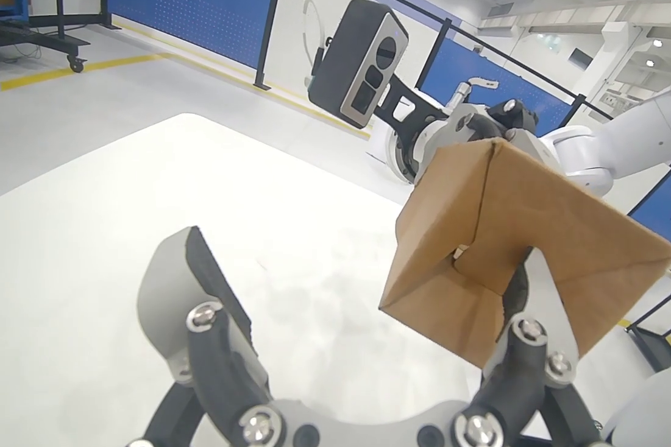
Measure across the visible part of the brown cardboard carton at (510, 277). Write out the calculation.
True size: about 8.4 cm
Edge pixels: (462, 357), (570, 181)
Apparent size = sqrt((570 - 462)^2 + (357 - 181)^2) = 206 px
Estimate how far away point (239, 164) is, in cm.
53.5
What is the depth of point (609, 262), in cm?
10.5
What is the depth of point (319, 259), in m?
0.437
